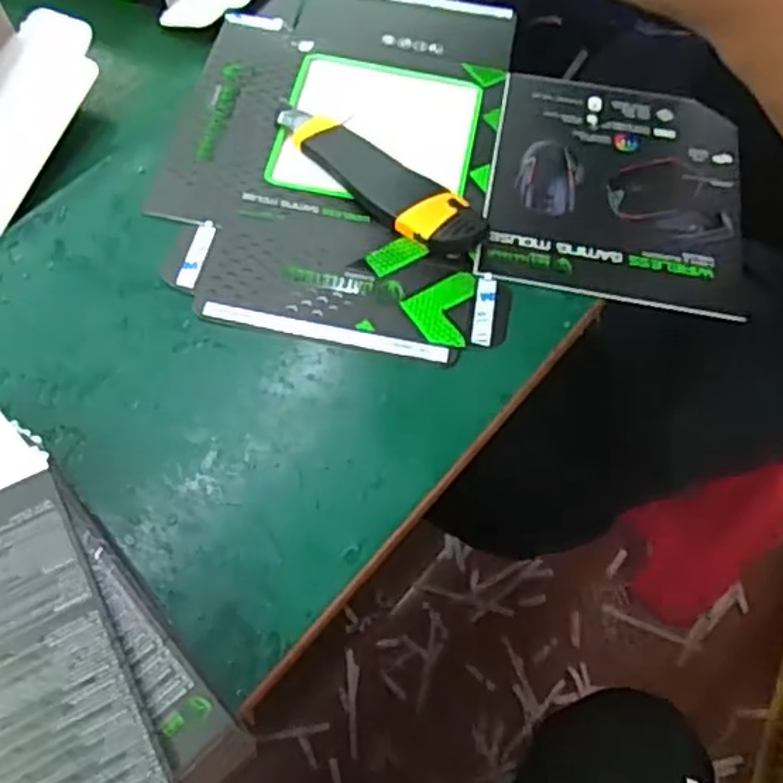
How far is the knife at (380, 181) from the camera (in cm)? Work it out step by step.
Edge pixels: (277, 115), (479, 243)
True size parallel to the image plane: about 15.1 cm
Size in the image = sqrt((479 - 277)^2 + (243 - 115)^2) = 239 px
Focal length: about 800 px
Depth = focal length * true size / size in the image = 800 * 15.1 / 239 = 50.5 cm
